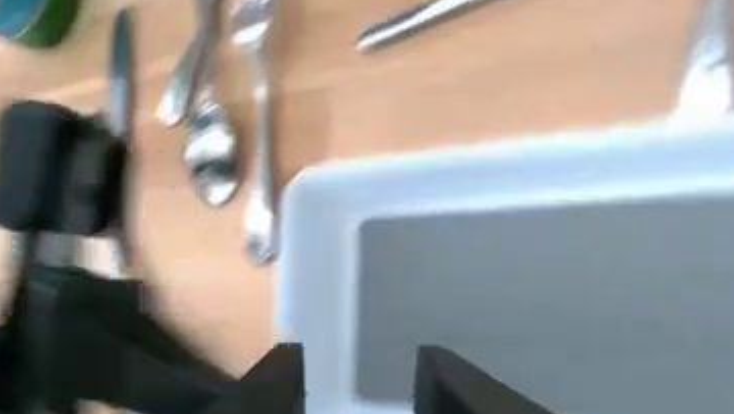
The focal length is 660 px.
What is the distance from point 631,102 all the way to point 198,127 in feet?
0.810

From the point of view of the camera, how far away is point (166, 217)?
42.7cm

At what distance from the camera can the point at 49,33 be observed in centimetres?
50.2

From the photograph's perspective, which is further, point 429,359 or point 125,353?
point 125,353

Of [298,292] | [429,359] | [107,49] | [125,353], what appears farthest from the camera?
[107,49]

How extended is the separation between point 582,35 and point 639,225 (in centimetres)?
9.3

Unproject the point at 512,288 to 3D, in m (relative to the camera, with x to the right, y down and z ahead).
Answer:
(0.066, 0.038, 0.309)

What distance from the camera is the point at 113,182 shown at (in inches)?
7.15

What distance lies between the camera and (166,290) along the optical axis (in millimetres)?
416

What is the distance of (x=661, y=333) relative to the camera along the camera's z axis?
0.911 feet

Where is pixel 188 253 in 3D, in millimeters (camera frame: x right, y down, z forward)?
(-114, 30, 412)

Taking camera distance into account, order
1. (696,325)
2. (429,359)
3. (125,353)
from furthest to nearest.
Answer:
1. (696,325)
2. (125,353)
3. (429,359)

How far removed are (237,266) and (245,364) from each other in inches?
2.31

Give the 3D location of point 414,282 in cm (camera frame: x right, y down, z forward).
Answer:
(2.3, 3.8, 33.2)

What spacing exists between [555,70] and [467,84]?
0.139ft

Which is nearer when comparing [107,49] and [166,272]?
[166,272]

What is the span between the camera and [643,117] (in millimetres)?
302

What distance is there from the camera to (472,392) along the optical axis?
0.281ft

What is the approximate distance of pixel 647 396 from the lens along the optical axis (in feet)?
0.903

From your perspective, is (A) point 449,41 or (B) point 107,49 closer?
(A) point 449,41

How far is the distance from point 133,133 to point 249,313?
0.546 ft

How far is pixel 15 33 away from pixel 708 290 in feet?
1.590

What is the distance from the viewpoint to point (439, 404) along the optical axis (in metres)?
0.090
